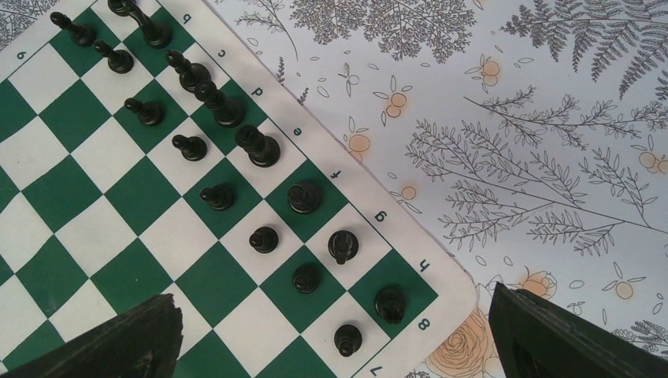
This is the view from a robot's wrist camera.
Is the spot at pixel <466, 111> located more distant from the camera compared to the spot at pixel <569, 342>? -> Yes
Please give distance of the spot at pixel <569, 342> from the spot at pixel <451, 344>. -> 5.4 in
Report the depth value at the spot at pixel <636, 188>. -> 7.7 in
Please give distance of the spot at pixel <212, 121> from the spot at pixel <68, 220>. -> 4.4 in
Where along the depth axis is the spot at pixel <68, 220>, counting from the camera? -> 8.4 in
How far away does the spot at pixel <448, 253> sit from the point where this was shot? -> 7.8 in
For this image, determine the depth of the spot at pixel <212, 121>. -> 8.5 in
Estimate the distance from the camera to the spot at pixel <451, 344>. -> 7.5 in
